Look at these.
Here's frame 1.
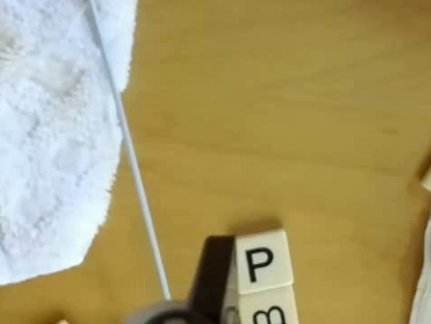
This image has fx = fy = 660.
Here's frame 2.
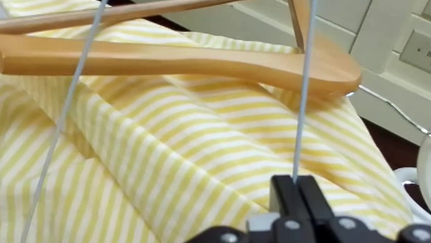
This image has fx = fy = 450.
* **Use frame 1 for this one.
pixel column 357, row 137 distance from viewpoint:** 21 cm
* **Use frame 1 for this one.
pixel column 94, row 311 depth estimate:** 22 cm
